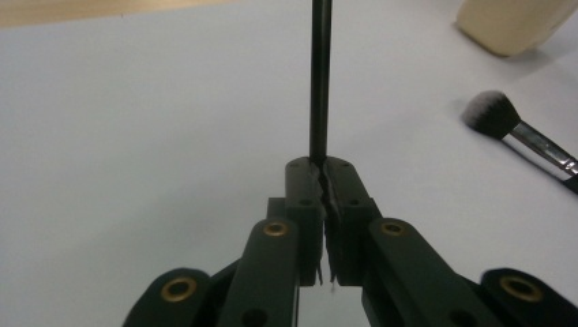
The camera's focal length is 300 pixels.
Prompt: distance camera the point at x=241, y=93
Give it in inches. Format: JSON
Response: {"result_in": 9.1}

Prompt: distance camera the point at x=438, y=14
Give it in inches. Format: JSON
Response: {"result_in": 13.7}

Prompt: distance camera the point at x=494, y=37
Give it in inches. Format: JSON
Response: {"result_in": 11.9}

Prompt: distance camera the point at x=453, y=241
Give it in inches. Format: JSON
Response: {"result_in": 7.2}

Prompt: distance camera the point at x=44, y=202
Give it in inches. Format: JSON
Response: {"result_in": 6.5}

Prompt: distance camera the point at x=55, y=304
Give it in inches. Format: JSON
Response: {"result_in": 5.5}

